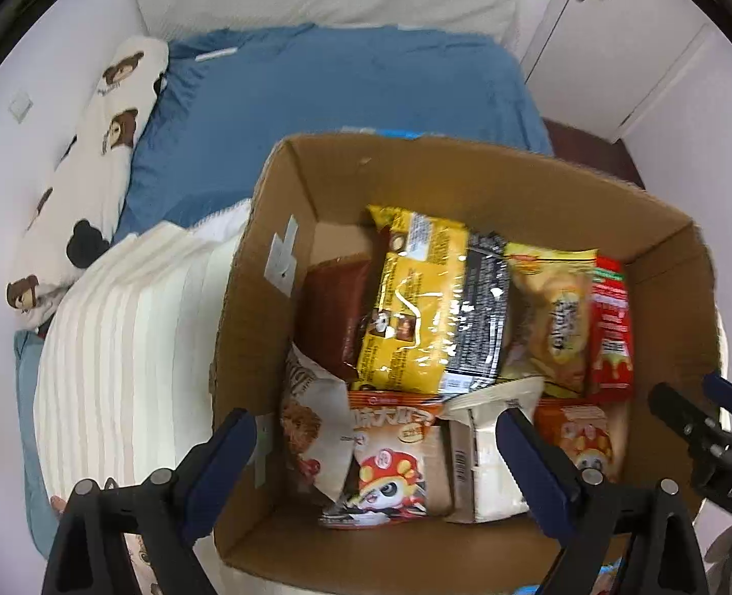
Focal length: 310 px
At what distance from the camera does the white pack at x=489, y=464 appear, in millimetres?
The depth is 170 mm.
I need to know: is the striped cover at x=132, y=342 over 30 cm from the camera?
nope
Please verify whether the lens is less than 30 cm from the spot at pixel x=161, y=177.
nope
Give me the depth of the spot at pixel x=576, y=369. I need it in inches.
Around 7 in.
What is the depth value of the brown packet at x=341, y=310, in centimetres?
It's 21 cm away.
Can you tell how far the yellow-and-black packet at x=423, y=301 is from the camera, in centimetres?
20 cm from the camera.
